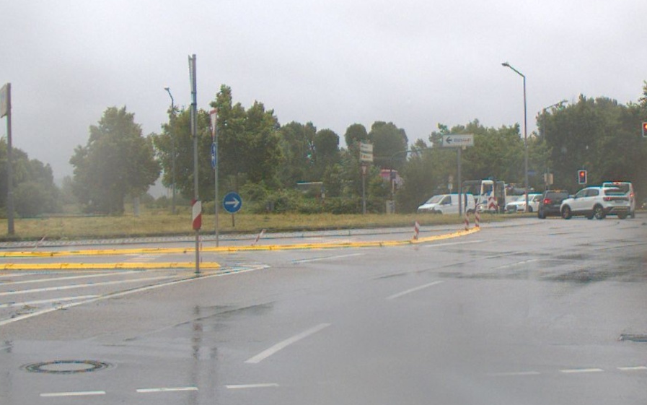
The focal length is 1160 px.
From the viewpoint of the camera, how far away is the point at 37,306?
15.4 metres

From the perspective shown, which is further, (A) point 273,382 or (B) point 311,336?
(B) point 311,336

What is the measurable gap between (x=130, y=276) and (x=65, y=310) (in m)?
5.85

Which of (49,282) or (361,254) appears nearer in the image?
(49,282)

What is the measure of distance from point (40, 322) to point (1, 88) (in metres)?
20.6

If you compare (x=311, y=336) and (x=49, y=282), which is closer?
(x=311, y=336)

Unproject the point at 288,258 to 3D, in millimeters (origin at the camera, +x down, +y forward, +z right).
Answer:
(1112, 24502, -738)

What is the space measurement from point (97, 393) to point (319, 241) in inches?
885

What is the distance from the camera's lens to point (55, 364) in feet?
33.3

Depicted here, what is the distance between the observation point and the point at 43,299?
1650 cm

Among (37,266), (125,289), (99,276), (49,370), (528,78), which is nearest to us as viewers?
(49,370)

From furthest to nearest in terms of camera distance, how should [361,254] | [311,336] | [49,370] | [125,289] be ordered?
[361,254] → [125,289] → [311,336] → [49,370]

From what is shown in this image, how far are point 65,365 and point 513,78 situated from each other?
1450 inches

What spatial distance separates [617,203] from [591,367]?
49586 mm

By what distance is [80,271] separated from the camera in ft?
70.4

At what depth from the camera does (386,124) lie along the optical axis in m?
45.7

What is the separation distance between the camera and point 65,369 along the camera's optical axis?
10.1 metres

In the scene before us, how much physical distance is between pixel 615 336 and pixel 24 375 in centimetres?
608

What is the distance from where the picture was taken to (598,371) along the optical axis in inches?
396

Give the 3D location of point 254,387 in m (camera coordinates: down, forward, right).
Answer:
(1.36, 9.08, -0.52)

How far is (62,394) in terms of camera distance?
8732 millimetres

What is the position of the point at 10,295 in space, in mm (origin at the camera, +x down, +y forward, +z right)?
(1251, 16800, -4417)

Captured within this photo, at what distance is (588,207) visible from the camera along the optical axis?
58882 mm
